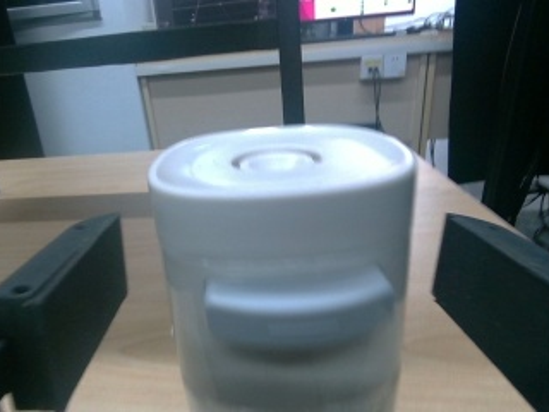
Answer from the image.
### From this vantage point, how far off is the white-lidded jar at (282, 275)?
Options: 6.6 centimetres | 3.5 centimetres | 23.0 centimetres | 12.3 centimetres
6.6 centimetres

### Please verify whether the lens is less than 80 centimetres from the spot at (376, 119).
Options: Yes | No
No

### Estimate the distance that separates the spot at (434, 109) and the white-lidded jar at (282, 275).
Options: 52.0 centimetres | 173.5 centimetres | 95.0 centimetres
173.5 centimetres

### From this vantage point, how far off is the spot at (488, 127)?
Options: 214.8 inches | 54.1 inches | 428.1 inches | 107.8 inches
54.1 inches

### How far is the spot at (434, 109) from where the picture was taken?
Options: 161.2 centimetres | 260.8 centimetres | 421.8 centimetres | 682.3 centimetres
161.2 centimetres

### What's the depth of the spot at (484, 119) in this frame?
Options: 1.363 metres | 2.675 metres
1.363 metres

